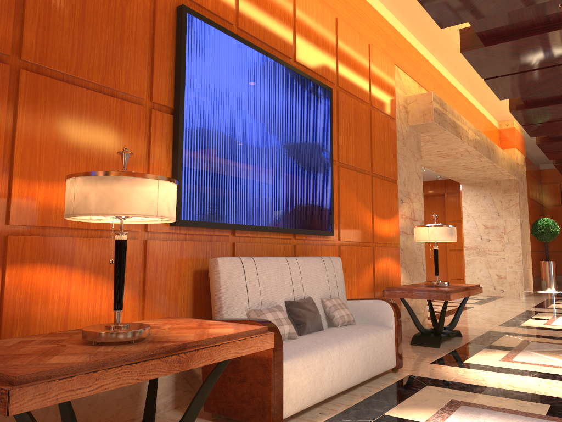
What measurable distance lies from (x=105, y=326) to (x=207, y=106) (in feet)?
5.80

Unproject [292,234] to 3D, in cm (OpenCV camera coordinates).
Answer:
(10, 37, 415)

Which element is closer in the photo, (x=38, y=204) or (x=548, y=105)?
(x=38, y=204)

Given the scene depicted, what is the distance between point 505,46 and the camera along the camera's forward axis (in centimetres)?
548

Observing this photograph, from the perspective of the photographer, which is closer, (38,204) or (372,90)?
(38,204)

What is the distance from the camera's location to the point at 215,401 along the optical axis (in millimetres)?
2794

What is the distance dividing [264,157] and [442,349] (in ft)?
9.27

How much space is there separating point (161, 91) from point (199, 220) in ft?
2.81

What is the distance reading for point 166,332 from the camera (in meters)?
2.20

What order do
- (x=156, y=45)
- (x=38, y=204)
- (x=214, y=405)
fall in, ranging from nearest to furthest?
1. (x=38, y=204)
2. (x=214, y=405)
3. (x=156, y=45)

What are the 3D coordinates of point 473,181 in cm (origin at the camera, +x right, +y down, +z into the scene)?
(470, -25, 1186)

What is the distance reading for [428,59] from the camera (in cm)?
776

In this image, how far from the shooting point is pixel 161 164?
302 centimetres

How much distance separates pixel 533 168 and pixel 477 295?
693 centimetres

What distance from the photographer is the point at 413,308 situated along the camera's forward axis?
6.44 metres

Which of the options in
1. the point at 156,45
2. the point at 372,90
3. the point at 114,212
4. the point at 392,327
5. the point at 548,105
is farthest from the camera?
the point at 548,105

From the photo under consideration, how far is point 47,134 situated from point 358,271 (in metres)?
3.52

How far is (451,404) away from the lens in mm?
3131

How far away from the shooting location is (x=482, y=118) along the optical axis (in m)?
10.5

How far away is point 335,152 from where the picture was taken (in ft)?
16.0

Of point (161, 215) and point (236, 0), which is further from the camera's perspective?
point (236, 0)

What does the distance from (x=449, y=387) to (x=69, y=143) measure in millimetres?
3040

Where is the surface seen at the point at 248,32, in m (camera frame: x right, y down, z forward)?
(-0.26, -1.25, 3.84)
